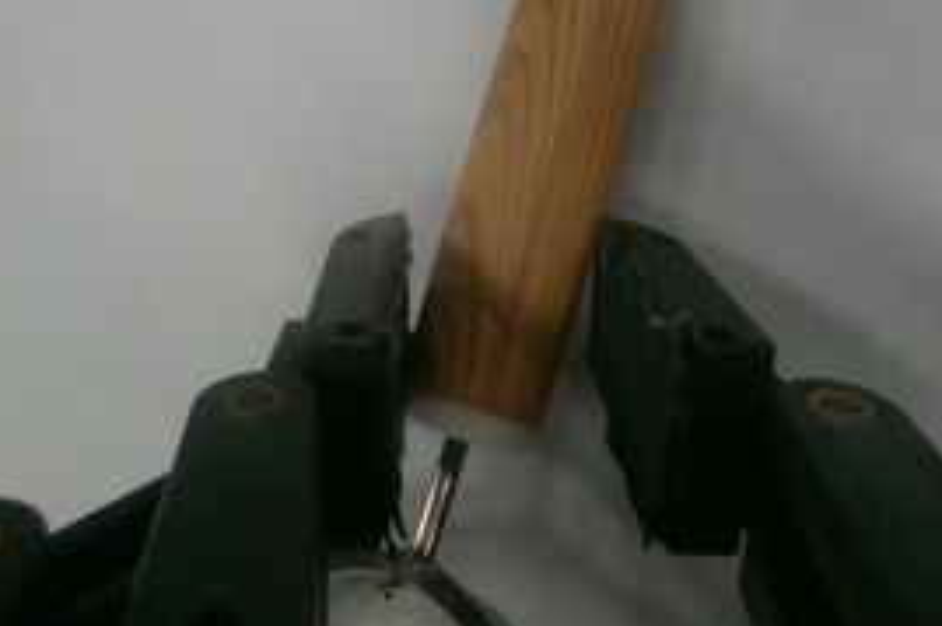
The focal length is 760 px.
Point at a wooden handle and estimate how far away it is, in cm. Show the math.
Pixel: (537, 176)
Edge pixels: (486, 106), (623, 148)
Span in the image = √((623 − 486)² + (148 − 106)²) = 143 px
True span ≈ 1.8 cm
Depth = focal length × true span / span in the image = 760 × 1.8 / 143 = 9.6 cm
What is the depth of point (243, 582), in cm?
5.1
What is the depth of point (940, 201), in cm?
11.1
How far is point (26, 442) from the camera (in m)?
0.143
